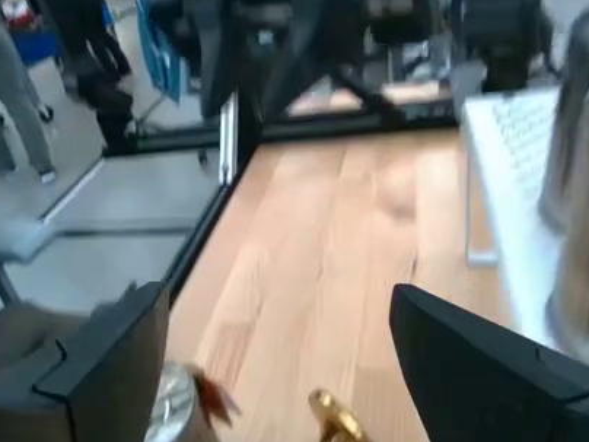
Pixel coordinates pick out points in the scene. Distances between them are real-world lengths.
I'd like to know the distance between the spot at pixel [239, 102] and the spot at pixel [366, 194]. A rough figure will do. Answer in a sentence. That's roughly 10 inches.
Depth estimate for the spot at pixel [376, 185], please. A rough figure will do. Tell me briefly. 23 inches from the camera.
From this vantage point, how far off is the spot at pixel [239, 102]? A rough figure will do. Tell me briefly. Roughly 27 inches from the viewpoint.
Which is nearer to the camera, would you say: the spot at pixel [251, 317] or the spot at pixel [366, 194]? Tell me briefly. the spot at pixel [251, 317]
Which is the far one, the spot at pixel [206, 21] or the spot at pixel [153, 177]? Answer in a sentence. That's the spot at pixel [153, 177].
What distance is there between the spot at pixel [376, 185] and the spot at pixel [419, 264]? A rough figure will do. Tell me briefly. Approximately 6 inches.
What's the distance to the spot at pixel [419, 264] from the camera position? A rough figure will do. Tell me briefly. 18 inches from the camera.
